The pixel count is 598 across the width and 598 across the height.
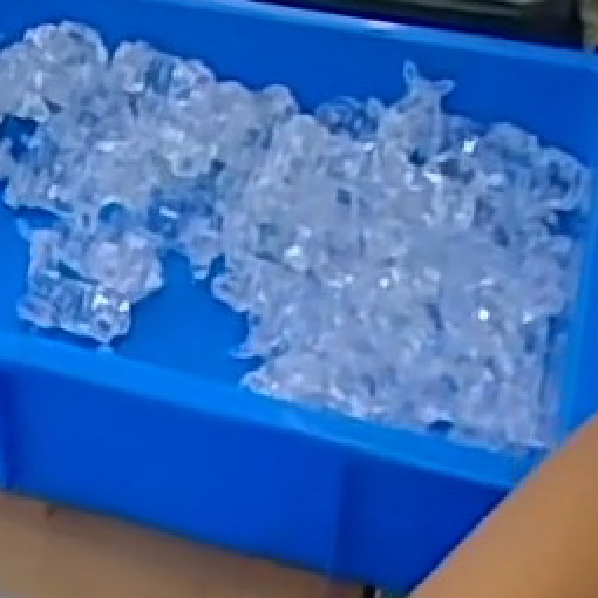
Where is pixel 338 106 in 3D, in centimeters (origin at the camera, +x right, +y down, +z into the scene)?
(1.9, -9.4, 64.9)

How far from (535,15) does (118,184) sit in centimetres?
22.0

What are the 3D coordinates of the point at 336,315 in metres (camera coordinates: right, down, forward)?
(0.015, 0.007, 0.564)

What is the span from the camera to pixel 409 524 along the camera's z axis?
0.467m

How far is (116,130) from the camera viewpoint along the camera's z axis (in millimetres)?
648

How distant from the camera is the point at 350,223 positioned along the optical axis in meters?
0.592

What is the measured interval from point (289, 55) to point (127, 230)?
0.398ft

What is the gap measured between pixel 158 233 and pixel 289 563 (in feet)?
0.583

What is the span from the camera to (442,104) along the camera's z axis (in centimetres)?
63.9

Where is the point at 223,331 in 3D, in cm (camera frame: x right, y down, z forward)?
(-3.4, 1.5, 59.8)

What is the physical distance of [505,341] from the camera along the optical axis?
537 mm

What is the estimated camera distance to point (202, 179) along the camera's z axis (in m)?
0.624

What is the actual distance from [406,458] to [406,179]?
18.3 cm

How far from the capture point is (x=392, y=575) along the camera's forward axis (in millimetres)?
494

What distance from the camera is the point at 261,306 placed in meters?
0.587

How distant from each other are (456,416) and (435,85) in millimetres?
198

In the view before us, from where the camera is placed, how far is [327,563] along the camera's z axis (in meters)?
0.494

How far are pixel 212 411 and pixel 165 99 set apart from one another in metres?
0.236
